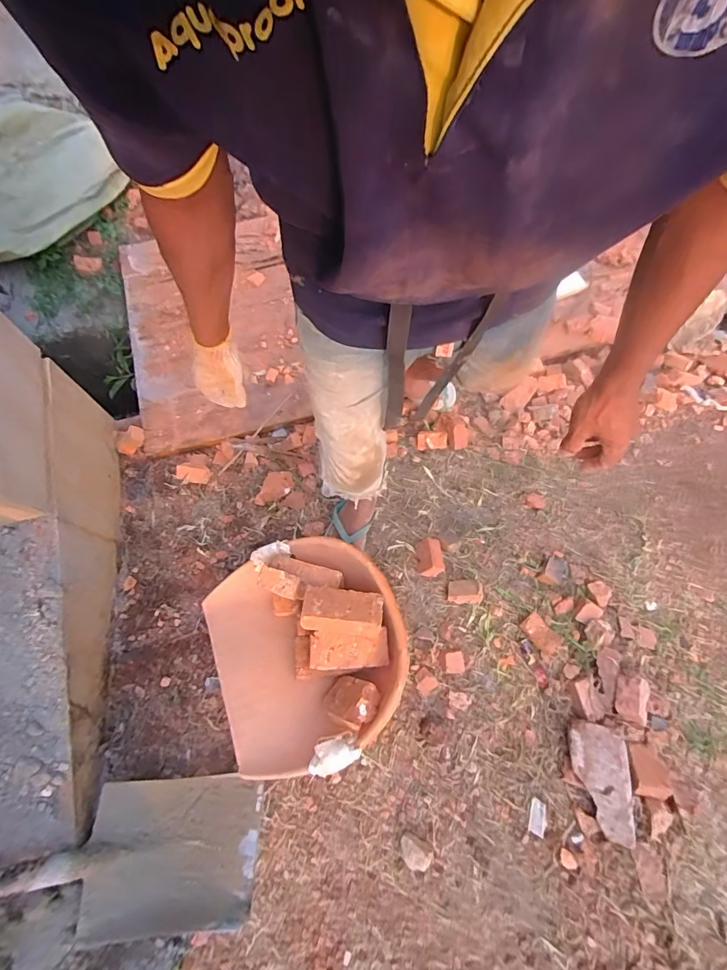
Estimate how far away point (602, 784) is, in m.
0.81
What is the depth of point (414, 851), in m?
0.78
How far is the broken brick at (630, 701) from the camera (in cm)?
87.5
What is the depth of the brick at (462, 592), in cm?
100.8
